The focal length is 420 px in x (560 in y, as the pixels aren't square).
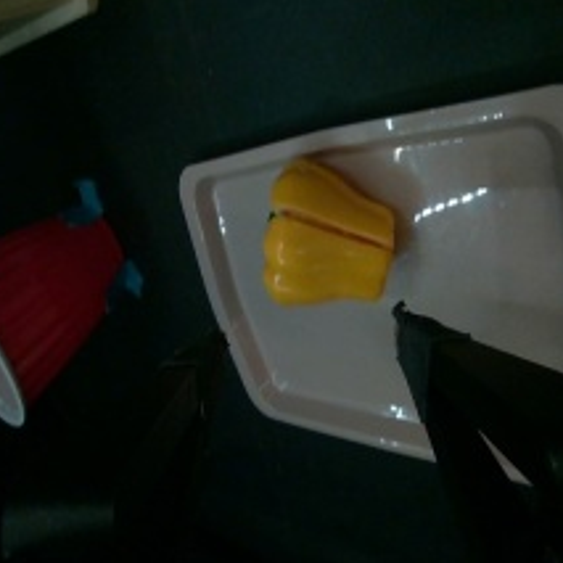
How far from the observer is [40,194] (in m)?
0.40

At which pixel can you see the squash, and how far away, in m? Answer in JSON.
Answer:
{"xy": [331, 231], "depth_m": 0.181}

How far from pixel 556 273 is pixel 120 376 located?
0.43 m

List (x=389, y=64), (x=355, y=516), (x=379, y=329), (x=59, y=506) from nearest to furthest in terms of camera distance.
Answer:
(x=59, y=506) < (x=389, y=64) < (x=379, y=329) < (x=355, y=516)

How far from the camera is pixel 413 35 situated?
0.519ft

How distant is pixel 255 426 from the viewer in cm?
35.2

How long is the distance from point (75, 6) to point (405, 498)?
12.37 inches

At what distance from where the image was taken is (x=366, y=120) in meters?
0.18

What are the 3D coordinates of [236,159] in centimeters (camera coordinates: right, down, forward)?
(-2.5, -5.0, 23.0)

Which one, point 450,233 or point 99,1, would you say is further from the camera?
point 99,1

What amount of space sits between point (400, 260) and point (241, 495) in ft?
0.97

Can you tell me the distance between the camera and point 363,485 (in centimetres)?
30.2

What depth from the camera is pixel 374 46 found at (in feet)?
0.55

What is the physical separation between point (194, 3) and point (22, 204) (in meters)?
0.31

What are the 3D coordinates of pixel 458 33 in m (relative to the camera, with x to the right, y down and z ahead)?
(0.066, -0.069, 0.149)

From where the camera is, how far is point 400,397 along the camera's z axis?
24.5 centimetres

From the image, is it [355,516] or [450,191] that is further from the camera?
[355,516]

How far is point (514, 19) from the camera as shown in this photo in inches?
5.44
